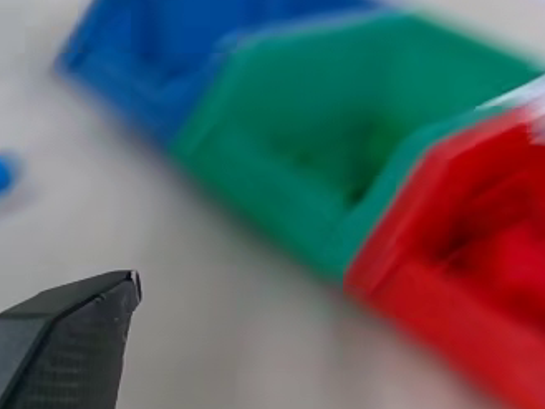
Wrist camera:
Operator: Give me the range from the camera to point (383,275). (in mm)
Robot: 249
Operator: Checking: how far is point (383,275) from point (111,302)? (in mm)
Robot: 171
Operator: how about point (530,288), is it farther than 170 millimetres from the camera
Write 1 for yes and 0 for no.
Robot: 1
Operator: How far off is point (111,302) from whoever took this picture? (in mm)
Robot: 90
Operator: Tell me how far into the scene point (370,267) sits, measured from the camera. (in mm)
Robot: 252
Operator: What's the straight distance from point (370,267) over to point (111,73)? (in mm)
Robot: 196
Operator: What is the distance between the camera and point (103,381)? (in mm)
Robot: 88
Operator: Distance between point (103,381) and point (530,288) please
(in mm)
Robot: 184
